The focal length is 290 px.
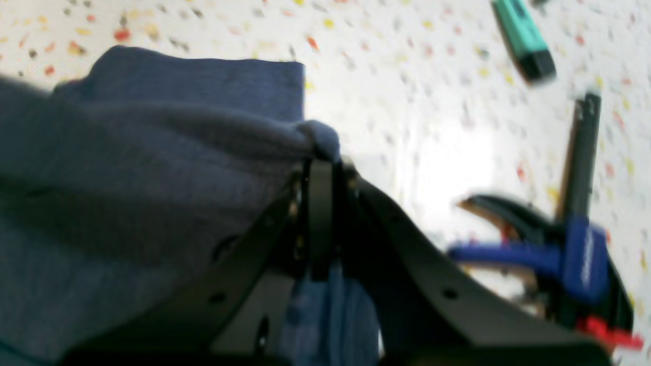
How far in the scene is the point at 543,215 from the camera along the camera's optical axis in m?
0.22

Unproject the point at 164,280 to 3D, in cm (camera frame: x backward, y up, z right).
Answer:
(-16.8, -5.6, -9.3)

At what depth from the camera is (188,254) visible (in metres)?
0.17

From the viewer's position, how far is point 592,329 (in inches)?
7.89

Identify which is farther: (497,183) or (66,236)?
(497,183)

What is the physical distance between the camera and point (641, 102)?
27.6 cm

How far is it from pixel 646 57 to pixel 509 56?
0.16m

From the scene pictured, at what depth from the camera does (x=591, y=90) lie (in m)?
0.28

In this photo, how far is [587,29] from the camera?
0.974ft

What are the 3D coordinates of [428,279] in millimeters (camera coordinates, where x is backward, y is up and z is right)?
(-60, -20, 21)

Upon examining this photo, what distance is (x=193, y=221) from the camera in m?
0.17

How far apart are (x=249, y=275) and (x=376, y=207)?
42 millimetres

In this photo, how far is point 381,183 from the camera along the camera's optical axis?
235 millimetres

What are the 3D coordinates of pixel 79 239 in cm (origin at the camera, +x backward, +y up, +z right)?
(-17.0, -3.3, -14.4)

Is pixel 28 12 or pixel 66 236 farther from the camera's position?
pixel 28 12

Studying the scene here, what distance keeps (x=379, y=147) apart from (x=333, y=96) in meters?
0.06

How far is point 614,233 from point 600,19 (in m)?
0.23

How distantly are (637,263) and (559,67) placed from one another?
0.627 feet

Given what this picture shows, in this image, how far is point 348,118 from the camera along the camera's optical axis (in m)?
0.25

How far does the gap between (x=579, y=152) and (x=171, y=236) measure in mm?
324

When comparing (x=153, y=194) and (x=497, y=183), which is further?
(x=497, y=183)
